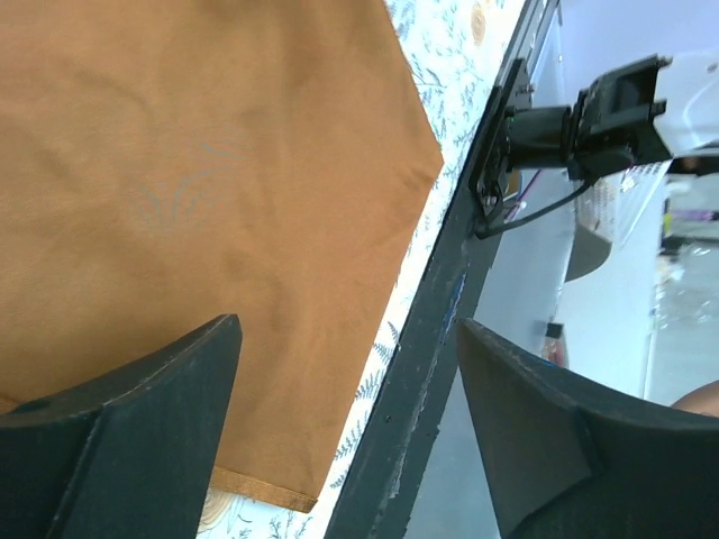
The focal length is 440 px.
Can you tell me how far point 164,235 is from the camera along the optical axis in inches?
6.21

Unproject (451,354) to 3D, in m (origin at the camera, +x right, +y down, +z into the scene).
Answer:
(0.093, 0.075, 0.410)

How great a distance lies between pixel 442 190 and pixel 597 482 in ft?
1.017

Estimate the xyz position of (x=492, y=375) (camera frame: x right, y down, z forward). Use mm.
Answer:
(37, 26, 114)

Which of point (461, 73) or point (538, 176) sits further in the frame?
point (538, 176)

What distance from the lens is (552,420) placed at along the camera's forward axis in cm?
8.0

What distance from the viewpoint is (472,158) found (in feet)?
1.341

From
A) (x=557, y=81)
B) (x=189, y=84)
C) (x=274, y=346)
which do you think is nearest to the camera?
(x=189, y=84)

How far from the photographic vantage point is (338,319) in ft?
0.792

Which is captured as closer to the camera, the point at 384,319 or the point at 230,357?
the point at 230,357

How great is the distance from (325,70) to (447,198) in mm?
181

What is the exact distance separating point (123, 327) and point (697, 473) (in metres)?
0.153

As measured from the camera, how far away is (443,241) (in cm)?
37.1

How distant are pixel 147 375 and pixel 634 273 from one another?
2476 mm

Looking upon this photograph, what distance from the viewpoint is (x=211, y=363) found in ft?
0.403

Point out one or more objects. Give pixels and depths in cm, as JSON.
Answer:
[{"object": "napkin", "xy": [203, 168], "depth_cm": 16.8}]

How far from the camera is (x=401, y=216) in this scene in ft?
0.943

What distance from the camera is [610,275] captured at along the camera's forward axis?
177.8 cm
